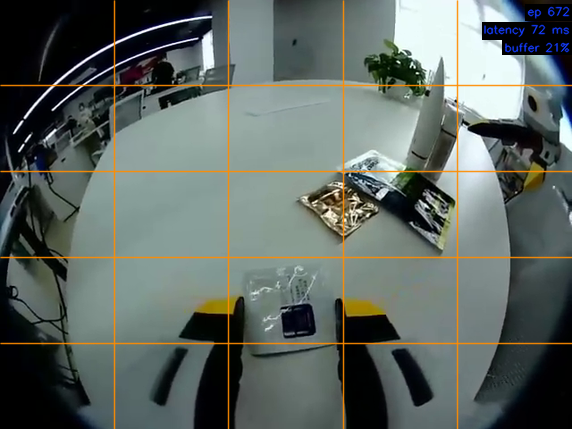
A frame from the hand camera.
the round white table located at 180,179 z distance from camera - 8.8 inches
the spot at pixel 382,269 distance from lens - 5.4 inches
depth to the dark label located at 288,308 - 4.7 inches
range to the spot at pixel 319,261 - 5.7 inches
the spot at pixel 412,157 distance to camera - 8.8 inches
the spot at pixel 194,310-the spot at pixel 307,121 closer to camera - The spot at pixel 194,310
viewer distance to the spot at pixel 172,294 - 4.7 inches
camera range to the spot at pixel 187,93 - 70.1 inches
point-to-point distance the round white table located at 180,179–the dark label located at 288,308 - 8.4 inches
